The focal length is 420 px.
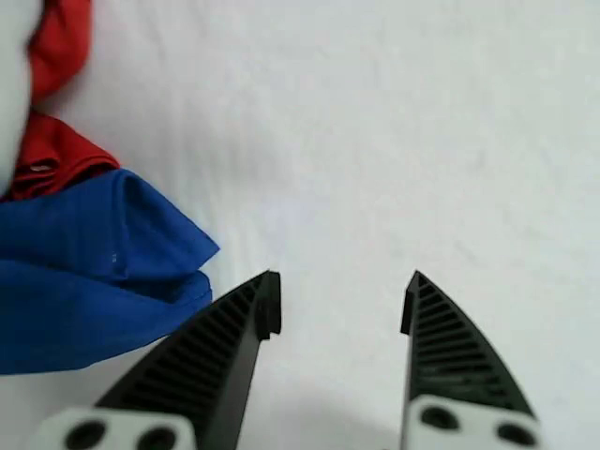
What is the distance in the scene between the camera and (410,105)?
6.79 inches

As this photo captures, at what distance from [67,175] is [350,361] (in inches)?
6.00

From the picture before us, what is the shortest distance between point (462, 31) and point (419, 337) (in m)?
0.124

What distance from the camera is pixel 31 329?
0.490 ft

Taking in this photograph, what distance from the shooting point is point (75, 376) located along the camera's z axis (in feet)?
0.729

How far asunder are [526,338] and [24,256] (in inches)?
8.55

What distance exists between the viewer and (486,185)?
18.2 centimetres

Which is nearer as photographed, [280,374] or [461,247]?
[461,247]

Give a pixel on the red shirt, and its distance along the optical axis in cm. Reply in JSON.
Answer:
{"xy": [56, 56], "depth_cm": 15.1}

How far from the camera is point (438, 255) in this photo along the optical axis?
0.633ft

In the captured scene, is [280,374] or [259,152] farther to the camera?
[280,374]

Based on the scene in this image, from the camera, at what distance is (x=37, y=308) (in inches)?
5.83

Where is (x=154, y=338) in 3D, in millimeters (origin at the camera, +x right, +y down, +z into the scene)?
(-60, 47, 174)

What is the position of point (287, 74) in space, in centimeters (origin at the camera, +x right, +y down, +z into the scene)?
(-0.5, -6.0, 17.0)

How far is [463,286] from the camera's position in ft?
0.648

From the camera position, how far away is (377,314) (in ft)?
0.669

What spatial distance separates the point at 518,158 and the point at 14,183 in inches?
7.85

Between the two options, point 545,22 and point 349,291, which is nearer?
point 545,22

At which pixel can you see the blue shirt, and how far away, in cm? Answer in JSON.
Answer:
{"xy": [85, 272], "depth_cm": 15.8}
